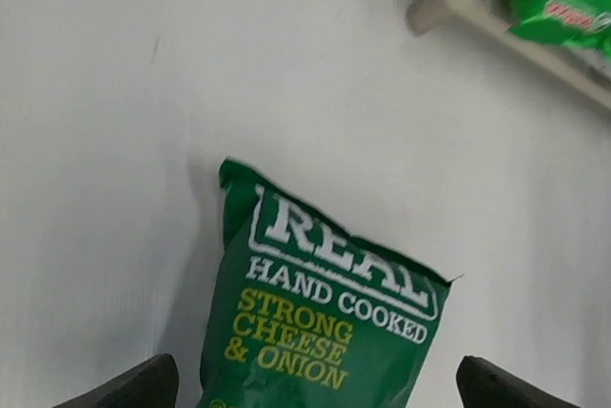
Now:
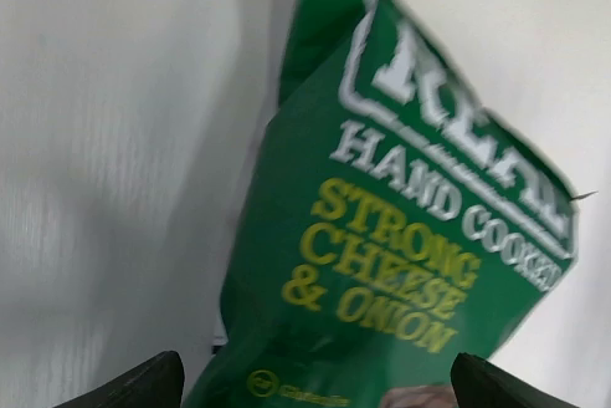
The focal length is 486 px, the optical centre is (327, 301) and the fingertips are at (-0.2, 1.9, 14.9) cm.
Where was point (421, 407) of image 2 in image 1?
out of view
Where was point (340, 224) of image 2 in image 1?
[253, 312]
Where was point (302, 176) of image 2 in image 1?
[232, 289]
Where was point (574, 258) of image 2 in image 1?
[437, 319]
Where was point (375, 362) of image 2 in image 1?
[292, 394]
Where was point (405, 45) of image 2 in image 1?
[283, 211]
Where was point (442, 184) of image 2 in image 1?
[317, 283]
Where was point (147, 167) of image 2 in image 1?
[149, 299]
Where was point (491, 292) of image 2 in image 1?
[369, 345]
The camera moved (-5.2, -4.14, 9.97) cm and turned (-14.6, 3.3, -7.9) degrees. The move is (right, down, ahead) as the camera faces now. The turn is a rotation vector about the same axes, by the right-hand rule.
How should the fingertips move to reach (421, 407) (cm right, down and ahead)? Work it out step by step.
Match in image 1: out of view, so can't triangulate
Depth by eye ≈ 18.9 cm
Right of the camera = (x - centre x) · depth / focal length = (421 - 327) · 18.9 / 486 = 3.7 cm
Down from the camera = (y - centre y) · depth / focal length = (407 - 301) · 18.9 / 486 = 4.1 cm
Offset = (right, down, depth) - fingertips = (3.7, 4.1, 18.9) - (-0.2, 1.9, 14.9) = (3.9, 2.2, 4.0) cm
Between the fingers? no
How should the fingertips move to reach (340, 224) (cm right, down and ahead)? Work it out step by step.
Match in image 1: (253, 312)
Lens distortion: small
With the camera's turn undone = (253, 312) rotated by (14.6, -3.3, 7.9) degrees = (229, 173)
Shift in x = 229 - 340 = -111 px
Pixels from centre = 229 - 327 = -98 px
Depth = (focal length · move right - pixels from centre · move ahead) / shift = (486 · (-5.2) - (-98) · 9.97) / (-111) = (-2527.2 - (-977.06)) / (-111) = -1550.14 / (-111) = 14.0 cm
Right of the camera = (x - centre x) · depth / focal length = (340 - 327) · 14.0 / 486 = 0.4 cm
Down from the camera = (y - centre y) · depth / focal length = (224 - 301) · 14.0 / 486 = -2.2 cm
Offset = (right, down, depth) - fingertips = (0.4, -2.2, 14.0) - (-0.2, 1.9, 14.9) = (0.6, -4.1, -0.9) cm
Between the fingers? no
